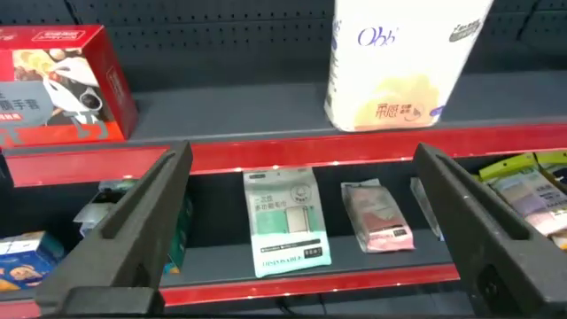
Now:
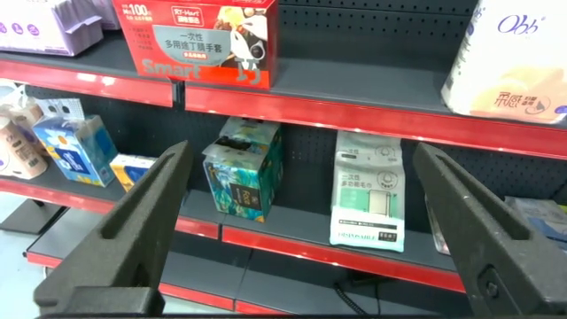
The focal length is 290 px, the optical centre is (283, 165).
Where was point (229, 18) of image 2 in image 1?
[31, 64]
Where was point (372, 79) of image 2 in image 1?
[251, 103]
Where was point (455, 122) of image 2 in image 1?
[343, 141]
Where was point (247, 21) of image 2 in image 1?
[61, 66]
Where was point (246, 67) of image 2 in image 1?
[84, 121]
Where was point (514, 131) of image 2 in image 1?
[400, 139]
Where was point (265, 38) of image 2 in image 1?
[95, 84]
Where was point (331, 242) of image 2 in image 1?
[257, 275]
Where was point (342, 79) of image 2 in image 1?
[217, 109]
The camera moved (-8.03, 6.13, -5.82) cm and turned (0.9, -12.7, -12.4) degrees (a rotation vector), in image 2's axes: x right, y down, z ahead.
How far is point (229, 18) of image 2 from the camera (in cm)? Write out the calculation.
Same point in image 1: (31, 64)
Lens distortion: small
Without the rotation = (31, 64) rotated by (-0.9, 12.7, 12.4) degrees = (149, 44)
Disparity in x = 149 - 229 = -80 px
Pixels from centre = 149 - 283 = -134 px
Depth = (focal length * move right - pixels from centre * move ahead) / disparity = (290 * (-8.03) - (-134) * (-5.82)) / (-80) = (-2328.7 - 779.88) / (-80) = -3108.58 / (-80) = 38.9 cm
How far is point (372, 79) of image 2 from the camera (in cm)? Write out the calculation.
Same point in image 1: (251, 103)
Lens distortion: small
Without the rotation = (251, 103) rotated by (-0.9, 12.7, 12.4) degrees = (329, 109)
Disparity in x = 329 - 372 = -43 px
Pixels from centre = 329 - 283 = 46 px
Depth = (focal length * move right - pixels from centre * move ahead) / disparity = (290 * (-8.03) - 46 * (-5.82)) / (-43) = (-2328.7 - (-267.72)) / (-43) = -2060.98 / (-43) = 47.9 cm
